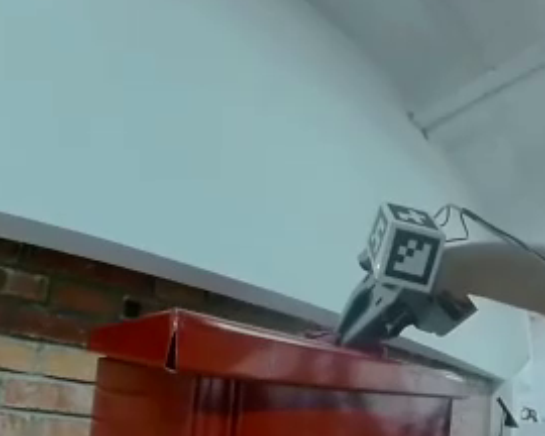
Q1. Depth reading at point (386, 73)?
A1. 208.2 cm

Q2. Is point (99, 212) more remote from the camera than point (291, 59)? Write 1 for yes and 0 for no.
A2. 0

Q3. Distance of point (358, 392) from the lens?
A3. 16.4 cm

